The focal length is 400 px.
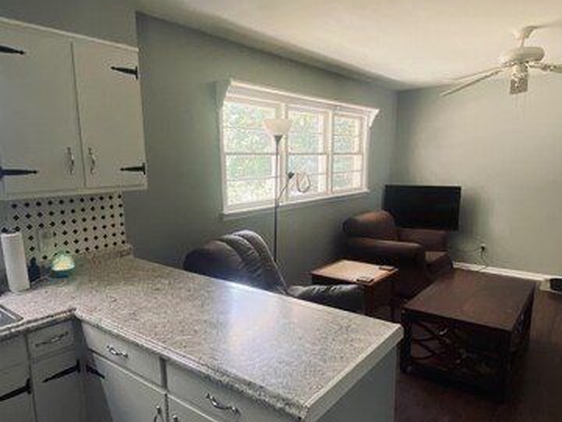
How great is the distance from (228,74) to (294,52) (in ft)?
2.43

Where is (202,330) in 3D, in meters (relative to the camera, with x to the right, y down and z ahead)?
(-0.28, 0.42, 1.37)

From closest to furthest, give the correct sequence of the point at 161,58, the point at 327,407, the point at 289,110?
1. the point at 327,407
2. the point at 161,58
3. the point at 289,110

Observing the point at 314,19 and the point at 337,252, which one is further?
the point at 337,252

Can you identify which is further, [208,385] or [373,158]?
[373,158]

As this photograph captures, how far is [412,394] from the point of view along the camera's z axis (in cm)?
246

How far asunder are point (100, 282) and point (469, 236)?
15.4 ft

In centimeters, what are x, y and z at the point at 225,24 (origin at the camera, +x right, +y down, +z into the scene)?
(-38, -126, 280)

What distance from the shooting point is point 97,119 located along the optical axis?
2007mm

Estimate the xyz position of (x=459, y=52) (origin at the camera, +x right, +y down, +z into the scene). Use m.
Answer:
(1.55, -1.36, 3.57)

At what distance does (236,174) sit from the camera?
3.39 m

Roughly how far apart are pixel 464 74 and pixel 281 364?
4381 mm

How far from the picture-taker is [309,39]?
3210 millimetres

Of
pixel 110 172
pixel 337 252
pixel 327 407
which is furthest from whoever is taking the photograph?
pixel 337 252

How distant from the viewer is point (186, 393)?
4.02 ft

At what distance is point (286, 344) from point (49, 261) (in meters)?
1.46

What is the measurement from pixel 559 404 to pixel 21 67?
133 inches

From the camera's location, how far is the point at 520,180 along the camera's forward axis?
15.8 ft

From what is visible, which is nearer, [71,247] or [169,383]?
[169,383]

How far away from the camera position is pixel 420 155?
5533 millimetres

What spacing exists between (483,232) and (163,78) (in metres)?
4.29

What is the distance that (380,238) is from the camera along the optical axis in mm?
4566

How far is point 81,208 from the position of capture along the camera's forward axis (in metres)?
2.19
